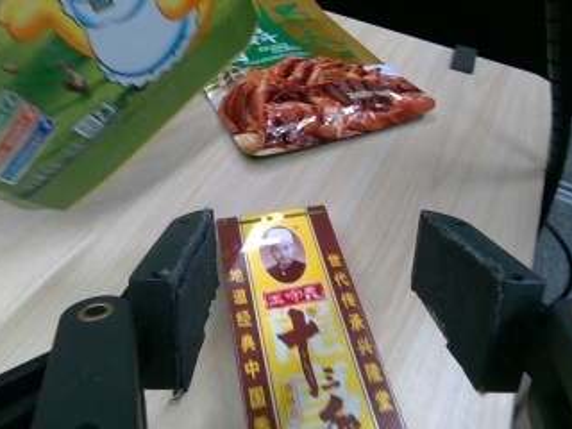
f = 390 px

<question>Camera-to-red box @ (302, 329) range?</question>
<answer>163 mm</answer>
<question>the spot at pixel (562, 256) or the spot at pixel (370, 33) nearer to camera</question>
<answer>the spot at pixel (370, 33)</answer>
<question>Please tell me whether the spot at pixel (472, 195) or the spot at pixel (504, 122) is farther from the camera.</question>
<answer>the spot at pixel (504, 122)</answer>
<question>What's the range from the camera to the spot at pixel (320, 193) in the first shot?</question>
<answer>247 mm</answer>
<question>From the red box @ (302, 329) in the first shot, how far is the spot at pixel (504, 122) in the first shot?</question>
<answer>256 mm</answer>
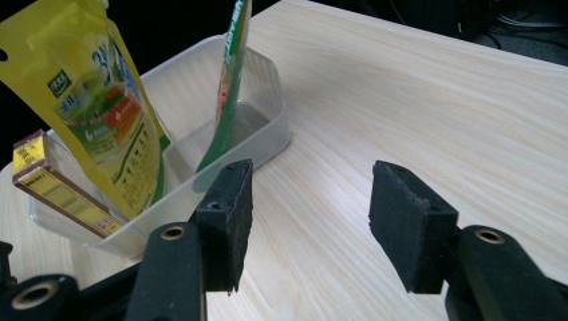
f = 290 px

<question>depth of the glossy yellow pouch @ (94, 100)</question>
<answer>211 mm</answer>
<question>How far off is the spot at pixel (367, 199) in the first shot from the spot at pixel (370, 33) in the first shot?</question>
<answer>227 mm</answer>
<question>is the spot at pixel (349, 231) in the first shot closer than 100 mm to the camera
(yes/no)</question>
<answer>no</answer>
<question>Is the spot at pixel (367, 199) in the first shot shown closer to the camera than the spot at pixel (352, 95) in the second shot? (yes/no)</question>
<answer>yes</answer>
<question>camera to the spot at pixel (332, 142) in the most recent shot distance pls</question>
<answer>312 mm</answer>
